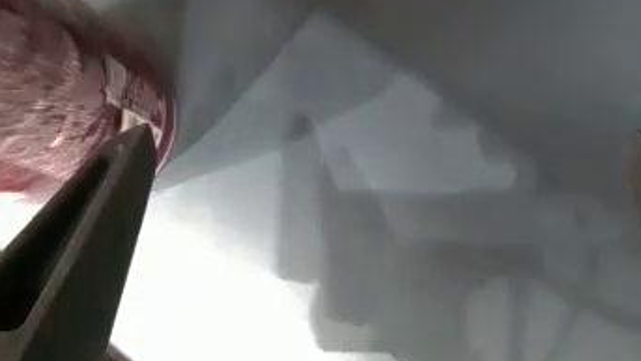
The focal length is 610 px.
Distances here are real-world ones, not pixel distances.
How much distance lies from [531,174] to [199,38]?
5.62 inches

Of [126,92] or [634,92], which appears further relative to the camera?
[634,92]

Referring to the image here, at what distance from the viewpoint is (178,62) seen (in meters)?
0.25

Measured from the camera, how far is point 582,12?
243mm

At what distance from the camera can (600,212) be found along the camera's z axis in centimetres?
22.7

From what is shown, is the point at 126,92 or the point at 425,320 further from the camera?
the point at 425,320

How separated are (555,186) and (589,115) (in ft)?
0.11

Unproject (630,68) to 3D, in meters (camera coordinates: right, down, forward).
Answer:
(0.125, -0.045, 0.238)

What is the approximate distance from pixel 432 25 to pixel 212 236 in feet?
0.40

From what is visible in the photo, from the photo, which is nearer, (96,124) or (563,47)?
(96,124)

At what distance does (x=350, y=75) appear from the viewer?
9.57 inches

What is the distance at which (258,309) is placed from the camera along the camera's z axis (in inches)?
8.97

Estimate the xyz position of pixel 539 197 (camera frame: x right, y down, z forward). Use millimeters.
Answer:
(84, 6, 230)

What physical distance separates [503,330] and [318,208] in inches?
3.21

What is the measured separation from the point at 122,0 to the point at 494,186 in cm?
16.8

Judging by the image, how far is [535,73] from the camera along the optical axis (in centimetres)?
23.9

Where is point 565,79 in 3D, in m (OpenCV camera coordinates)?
(0.098, -0.040, 0.238)

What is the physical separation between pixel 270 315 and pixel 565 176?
12.4cm

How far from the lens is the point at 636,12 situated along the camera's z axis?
0.24m

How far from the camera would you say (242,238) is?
233 millimetres

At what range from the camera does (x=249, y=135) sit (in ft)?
0.79
